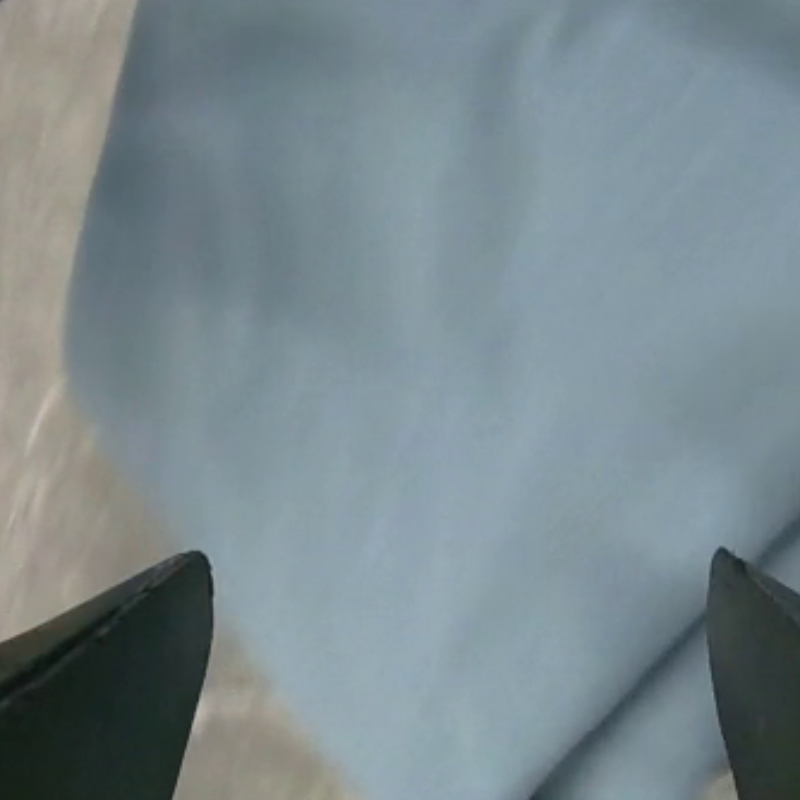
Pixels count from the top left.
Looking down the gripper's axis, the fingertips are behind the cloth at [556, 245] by 12.3cm.
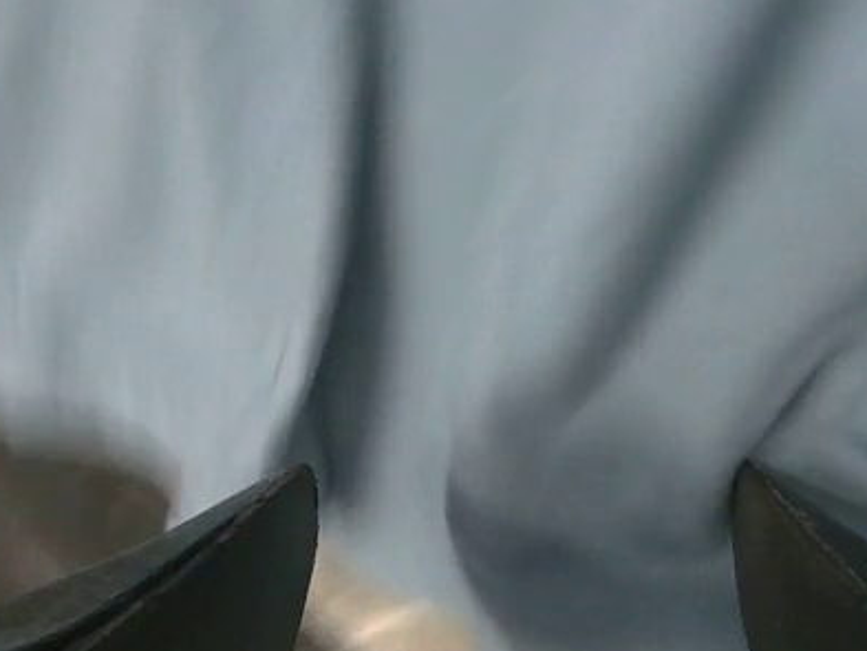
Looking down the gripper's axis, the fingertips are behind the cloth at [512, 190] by 4.2cm.
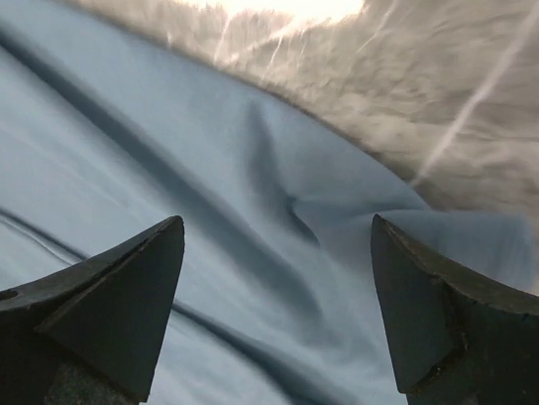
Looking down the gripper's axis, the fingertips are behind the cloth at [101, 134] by 6.8cm.
